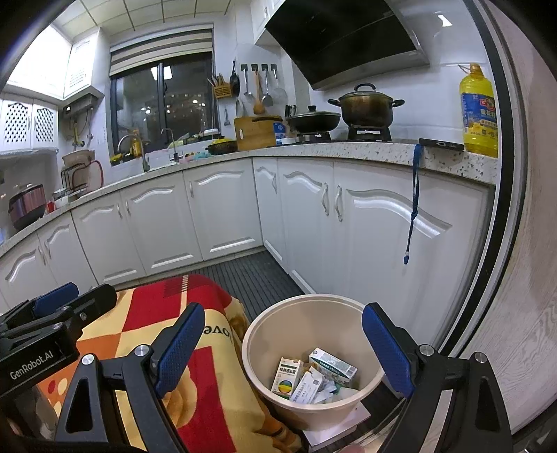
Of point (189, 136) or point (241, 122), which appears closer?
point (241, 122)

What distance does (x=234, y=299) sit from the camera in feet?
1.870

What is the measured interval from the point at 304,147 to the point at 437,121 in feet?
2.072

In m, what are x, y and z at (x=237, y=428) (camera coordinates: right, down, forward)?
(-0.046, 0.195, 0.168)

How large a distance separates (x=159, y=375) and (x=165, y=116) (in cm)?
216.8

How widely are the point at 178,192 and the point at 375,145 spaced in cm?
122.2

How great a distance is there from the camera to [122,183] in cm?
104.9

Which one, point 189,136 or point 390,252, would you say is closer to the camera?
point 390,252

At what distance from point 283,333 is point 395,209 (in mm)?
373

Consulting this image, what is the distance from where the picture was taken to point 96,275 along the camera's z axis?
3.874 feet

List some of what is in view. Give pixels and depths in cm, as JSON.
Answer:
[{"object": "phone", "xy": [440, 143], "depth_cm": 22.3}, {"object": "cream round waste bin", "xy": [265, 352], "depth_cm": 43.0}]

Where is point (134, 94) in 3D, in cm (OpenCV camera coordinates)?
(-138.6, -145.3, 128.5)

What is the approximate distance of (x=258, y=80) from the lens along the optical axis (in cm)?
133.7

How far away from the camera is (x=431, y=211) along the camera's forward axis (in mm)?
326

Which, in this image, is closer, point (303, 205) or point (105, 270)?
point (303, 205)

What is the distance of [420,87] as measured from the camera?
608mm

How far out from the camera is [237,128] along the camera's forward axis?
56.68 inches

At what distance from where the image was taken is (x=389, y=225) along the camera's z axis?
0.444 meters
